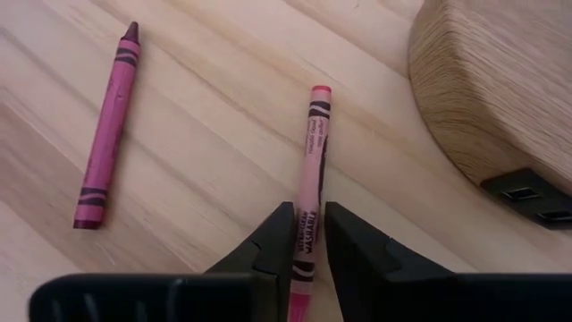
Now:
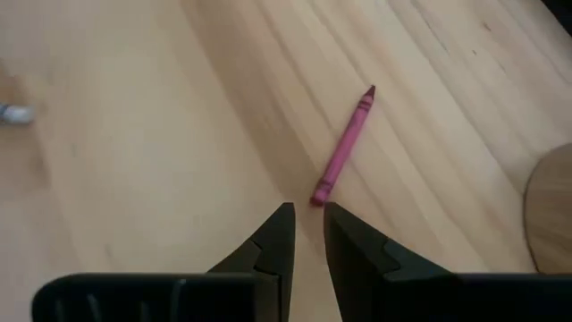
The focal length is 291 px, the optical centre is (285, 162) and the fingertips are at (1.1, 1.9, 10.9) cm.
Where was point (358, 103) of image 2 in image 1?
[117, 53]
